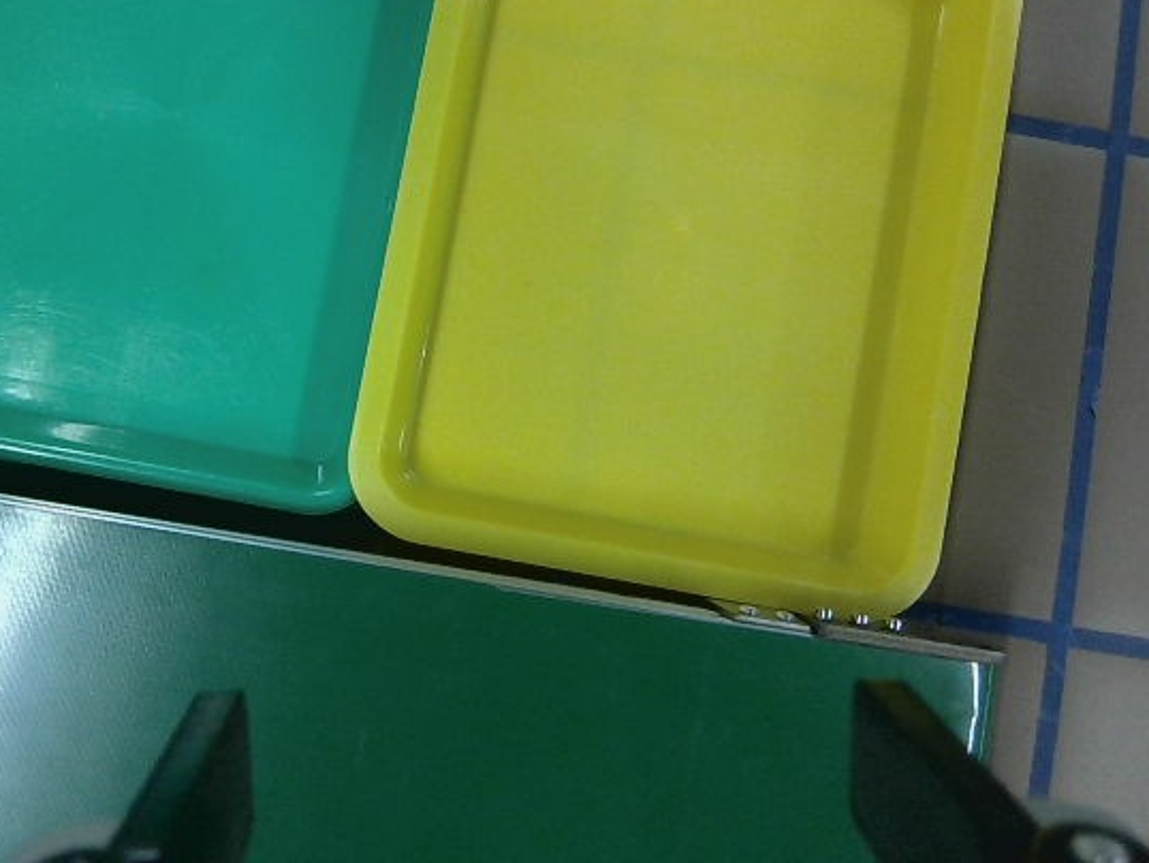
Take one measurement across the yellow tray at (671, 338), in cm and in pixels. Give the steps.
True size ≈ 25.7 cm
Opposite edges: (407, 166), (980, 271)
Apparent size = √((980 − 407)² + (271 − 166)²) = 583 px
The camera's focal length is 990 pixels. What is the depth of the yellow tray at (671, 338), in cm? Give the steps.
Distance = focal length × true size / apparent size = 990 × 25.7 / 583 = 43.6 cm
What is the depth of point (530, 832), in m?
0.383
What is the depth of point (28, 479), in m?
0.444
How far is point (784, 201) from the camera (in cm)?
46.7
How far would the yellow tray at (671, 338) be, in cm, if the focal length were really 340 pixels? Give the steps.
Distance = focal length × true size / apparent size = 340 × 25.7 / 583 = 15.0 cm
